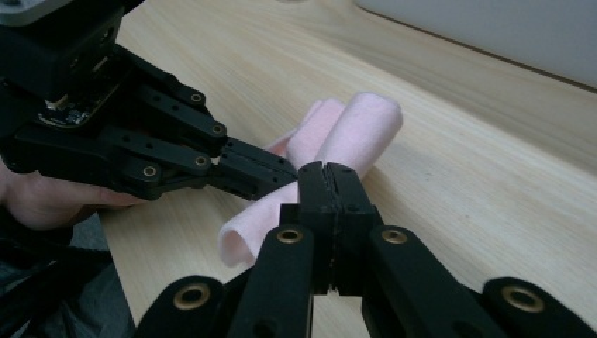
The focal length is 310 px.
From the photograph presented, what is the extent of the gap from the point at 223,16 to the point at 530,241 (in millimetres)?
318

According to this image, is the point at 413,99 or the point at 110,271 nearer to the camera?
the point at 413,99

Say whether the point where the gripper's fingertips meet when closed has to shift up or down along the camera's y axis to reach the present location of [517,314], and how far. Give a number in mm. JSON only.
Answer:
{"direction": "down", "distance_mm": 17}

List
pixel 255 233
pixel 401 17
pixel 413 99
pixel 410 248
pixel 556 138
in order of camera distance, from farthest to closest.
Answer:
pixel 401 17, pixel 413 99, pixel 556 138, pixel 255 233, pixel 410 248

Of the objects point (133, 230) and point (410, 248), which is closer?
point (410, 248)

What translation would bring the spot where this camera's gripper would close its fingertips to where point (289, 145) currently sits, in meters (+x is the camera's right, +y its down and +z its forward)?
(-0.013, -0.019, 0.048)

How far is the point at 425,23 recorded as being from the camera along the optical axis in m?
0.202

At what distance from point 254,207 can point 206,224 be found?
0.248 ft

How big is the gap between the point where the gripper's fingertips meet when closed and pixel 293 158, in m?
0.047

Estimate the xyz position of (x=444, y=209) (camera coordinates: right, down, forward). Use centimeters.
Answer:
(7.0, 1.9, 14.7)

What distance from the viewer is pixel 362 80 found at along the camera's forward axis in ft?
0.675

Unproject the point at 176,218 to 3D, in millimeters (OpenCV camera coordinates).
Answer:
(-77, 32, 194)

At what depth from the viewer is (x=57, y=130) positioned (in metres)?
0.124

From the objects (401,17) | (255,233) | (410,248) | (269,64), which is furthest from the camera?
(269,64)

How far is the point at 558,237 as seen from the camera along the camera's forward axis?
0.127 m

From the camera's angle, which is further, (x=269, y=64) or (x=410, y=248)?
(x=269, y=64)

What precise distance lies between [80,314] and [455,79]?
0.324 meters

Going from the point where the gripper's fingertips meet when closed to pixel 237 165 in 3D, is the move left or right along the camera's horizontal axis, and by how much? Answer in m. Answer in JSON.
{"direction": "left", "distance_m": 0.038}

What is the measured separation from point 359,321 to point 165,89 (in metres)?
0.144

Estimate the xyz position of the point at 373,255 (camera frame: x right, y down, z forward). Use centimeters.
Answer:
(1.6, 1.9, 6.6)

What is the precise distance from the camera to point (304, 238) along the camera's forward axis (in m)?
0.065

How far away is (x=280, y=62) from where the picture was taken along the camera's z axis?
244 millimetres

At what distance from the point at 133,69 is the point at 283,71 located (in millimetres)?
116

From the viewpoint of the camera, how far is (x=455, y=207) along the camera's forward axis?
145 mm

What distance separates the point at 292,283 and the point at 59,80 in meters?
0.115

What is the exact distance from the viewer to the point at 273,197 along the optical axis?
0.402 ft

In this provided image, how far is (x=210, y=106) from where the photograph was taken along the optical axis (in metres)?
0.244
